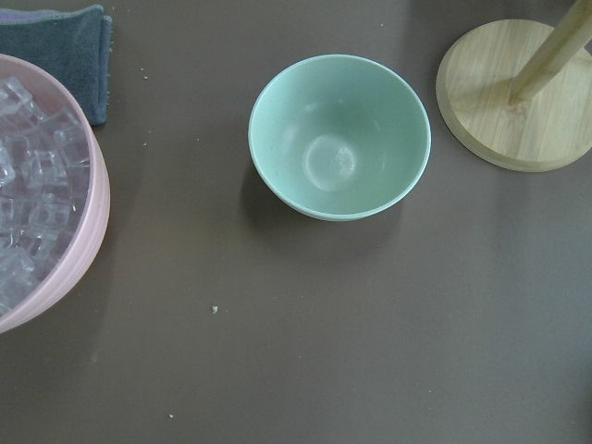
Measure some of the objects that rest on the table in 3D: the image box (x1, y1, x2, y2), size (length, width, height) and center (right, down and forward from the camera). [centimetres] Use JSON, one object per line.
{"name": "mint green bowl", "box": [249, 55, 431, 221], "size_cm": [13.0, 12.8, 5.5], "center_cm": [3.3, -6.0, 34.4]}

